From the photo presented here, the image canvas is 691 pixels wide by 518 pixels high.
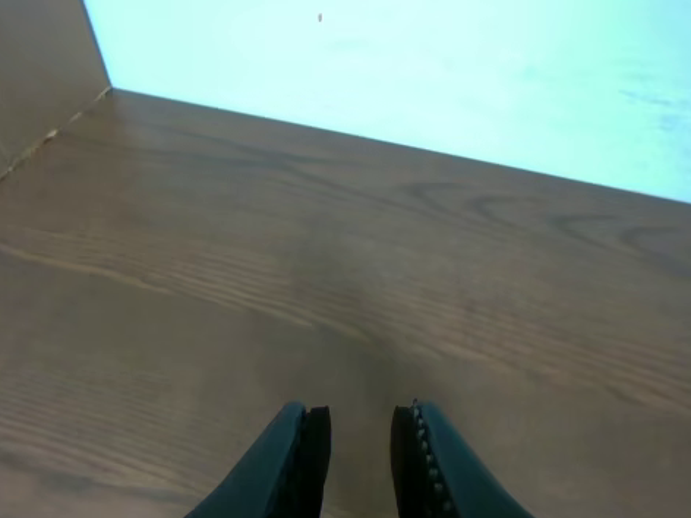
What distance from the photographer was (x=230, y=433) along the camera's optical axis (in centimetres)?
42.3

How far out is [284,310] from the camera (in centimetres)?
51.3

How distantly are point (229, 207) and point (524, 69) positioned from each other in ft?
1.366

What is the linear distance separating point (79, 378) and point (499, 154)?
1.954 feet

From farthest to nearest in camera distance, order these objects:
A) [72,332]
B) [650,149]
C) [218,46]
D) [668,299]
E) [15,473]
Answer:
[218,46], [650,149], [668,299], [72,332], [15,473]

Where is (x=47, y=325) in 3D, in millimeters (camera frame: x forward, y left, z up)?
(487, 301, -67)

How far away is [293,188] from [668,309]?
486 mm

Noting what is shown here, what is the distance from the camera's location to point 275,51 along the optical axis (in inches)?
26.28

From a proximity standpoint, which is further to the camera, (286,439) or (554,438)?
(554,438)

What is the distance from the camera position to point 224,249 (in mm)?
567

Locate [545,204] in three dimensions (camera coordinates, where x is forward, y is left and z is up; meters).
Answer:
(0.650, -0.278, 0.076)

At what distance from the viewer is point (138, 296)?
1.696 ft

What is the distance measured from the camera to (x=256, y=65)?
2.258 feet

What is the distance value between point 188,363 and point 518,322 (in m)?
0.349

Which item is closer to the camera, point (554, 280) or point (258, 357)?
point (258, 357)

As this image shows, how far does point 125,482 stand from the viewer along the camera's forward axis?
15.50 inches

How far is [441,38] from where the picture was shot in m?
0.596

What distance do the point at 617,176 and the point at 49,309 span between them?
738mm

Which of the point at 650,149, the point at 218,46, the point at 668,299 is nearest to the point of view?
the point at 668,299

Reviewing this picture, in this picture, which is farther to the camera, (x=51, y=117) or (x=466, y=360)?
(x=51, y=117)

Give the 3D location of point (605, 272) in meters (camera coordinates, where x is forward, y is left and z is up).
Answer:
(0.573, -0.321, -0.017)

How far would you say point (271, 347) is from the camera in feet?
1.586

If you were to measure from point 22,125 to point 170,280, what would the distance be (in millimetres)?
329
